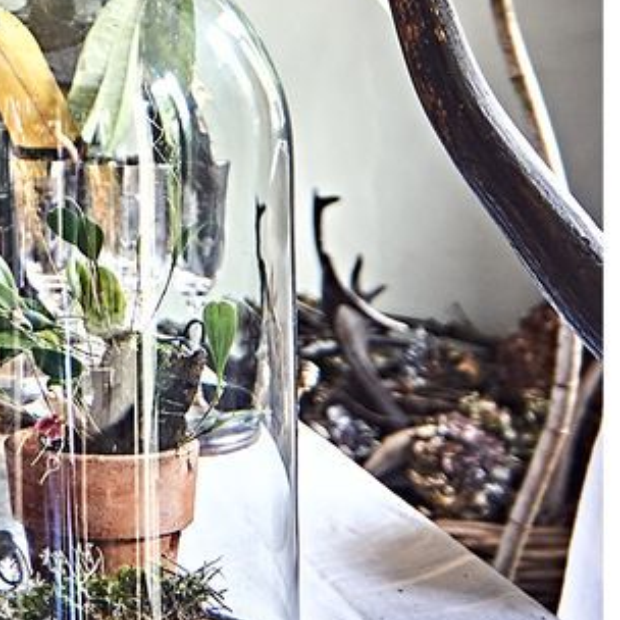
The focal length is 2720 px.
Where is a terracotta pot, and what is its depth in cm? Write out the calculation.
Pixel: (100, 500)
Endpoints: (11, 490), (192, 510)
Span in the image = √((192 - 11)² + (510 - 490)²) = 182 px
Actual span ≈ 7.6 cm
Distance = focal length · actual span / span in the image = 2720 · 7.6 / 182 = 113.6 cm
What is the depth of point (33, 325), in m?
1.180
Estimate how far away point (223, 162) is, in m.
1.208
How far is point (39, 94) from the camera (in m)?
1.199
